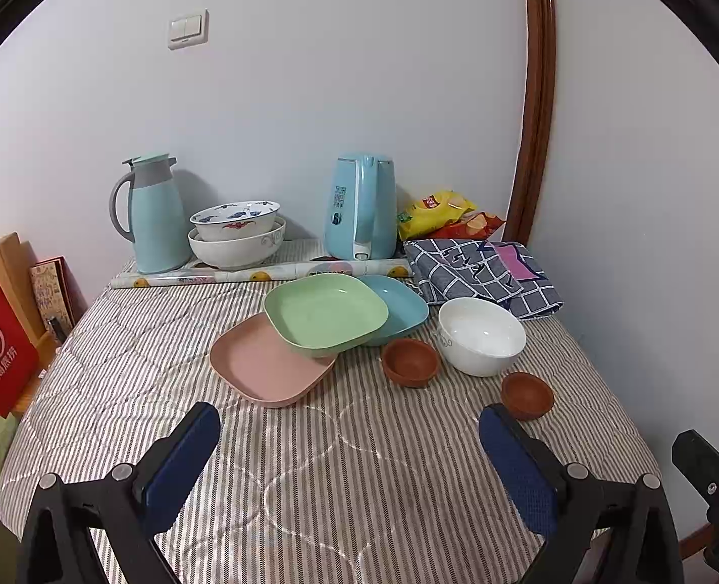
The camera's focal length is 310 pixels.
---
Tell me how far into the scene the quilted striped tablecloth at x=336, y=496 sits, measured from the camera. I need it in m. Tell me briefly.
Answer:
Somewhere near 0.24 m.
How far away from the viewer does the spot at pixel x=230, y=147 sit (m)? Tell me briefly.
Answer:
0.58 m, roughly.
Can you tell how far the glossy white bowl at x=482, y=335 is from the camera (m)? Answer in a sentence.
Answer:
The glossy white bowl at x=482, y=335 sits about 0.41 m away.
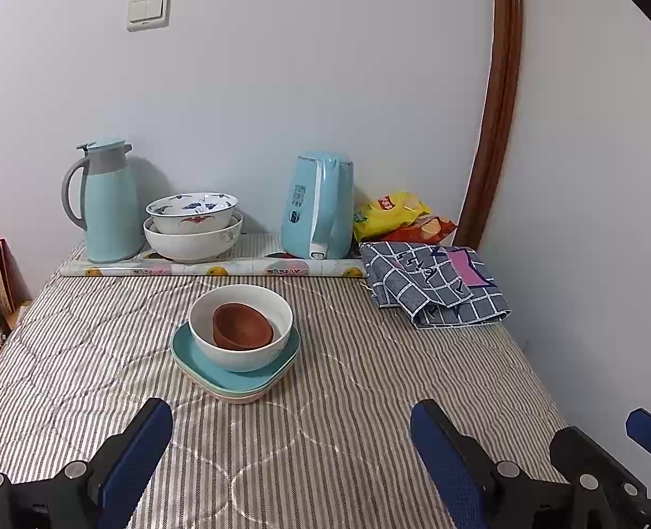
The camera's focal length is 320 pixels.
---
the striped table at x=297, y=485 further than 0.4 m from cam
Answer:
No
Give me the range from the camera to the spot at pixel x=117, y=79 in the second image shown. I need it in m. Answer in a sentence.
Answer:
I'd say 0.50 m.
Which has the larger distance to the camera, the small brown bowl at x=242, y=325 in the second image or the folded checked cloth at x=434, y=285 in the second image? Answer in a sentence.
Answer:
The folded checked cloth sits farther back.
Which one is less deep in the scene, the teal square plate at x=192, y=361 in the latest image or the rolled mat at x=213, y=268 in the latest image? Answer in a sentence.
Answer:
It looks like the teal square plate is nearer.
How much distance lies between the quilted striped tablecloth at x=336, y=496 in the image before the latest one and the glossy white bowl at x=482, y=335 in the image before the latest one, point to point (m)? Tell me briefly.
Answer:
About 0.29 m.
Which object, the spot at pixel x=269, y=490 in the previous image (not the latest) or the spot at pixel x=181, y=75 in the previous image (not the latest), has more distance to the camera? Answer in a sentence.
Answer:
The spot at pixel x=181, y=75 in the previous image (not the latest) is more distant.
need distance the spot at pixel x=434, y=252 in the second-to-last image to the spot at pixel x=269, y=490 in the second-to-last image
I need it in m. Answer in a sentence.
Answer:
They're about 0.45 m apart.
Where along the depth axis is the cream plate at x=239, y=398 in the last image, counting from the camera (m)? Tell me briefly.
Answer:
Estimated at 0.32 m.
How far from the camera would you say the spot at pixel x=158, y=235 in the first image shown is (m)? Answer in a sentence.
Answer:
It's roughly 0.51 m from the lens.
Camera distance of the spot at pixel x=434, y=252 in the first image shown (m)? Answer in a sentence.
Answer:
It's roughly 0.54 m from the lens.
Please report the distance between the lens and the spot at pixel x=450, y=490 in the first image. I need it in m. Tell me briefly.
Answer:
Roughly 0.24 m.
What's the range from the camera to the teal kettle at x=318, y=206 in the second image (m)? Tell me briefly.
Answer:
0.53 m or so.
